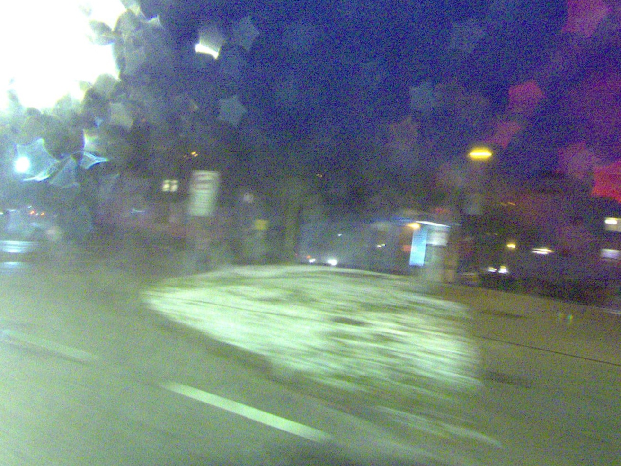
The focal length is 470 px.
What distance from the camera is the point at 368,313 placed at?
10770mm

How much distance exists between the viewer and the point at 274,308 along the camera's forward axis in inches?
411

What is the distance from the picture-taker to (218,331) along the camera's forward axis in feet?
25.7

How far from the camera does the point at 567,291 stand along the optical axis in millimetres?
39801

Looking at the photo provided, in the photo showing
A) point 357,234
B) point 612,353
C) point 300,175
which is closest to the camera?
point 612,353

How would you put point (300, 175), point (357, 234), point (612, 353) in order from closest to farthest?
point (612, 353) < point (357, 234) < point (300, 175)

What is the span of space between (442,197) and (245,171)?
64811 millimetres

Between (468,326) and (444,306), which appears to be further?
(444,306)

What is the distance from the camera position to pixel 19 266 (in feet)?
53.9

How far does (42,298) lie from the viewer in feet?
33.5

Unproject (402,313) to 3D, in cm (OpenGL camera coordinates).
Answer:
(220, -188, -1145)

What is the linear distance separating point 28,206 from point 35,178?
12.2 feet

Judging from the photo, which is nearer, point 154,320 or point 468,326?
point 154,320

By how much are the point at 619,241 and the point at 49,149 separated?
219 ft

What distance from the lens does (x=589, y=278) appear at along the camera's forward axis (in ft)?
146

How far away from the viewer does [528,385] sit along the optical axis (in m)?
6.48

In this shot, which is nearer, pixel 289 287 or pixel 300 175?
pixel 289 287

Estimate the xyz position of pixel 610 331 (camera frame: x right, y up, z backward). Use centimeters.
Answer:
(707, -225, -1153)

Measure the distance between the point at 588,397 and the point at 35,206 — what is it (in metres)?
68.6

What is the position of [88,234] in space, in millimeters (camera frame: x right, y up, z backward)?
(-25993, -161, -52752)

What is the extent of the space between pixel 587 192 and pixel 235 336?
46379 mm

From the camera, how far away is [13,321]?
7.34 meters

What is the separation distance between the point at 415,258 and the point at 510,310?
5386 millimetres
